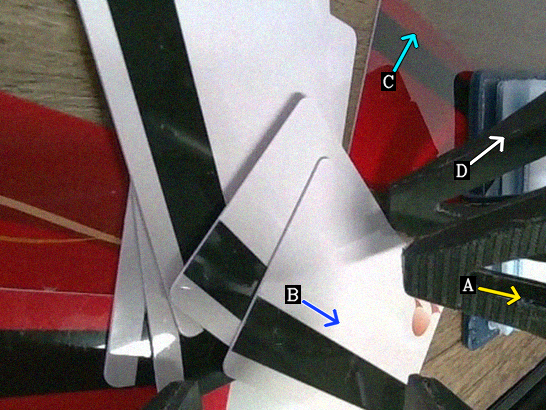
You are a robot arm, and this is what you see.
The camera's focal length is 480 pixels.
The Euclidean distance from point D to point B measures 6.4 cm.
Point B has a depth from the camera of 12.6 cm.
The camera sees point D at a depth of 12.1 cm.
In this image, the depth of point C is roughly 14.1 cm.
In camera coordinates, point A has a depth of 11.1 cm.
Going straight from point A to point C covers 8.0 cm.
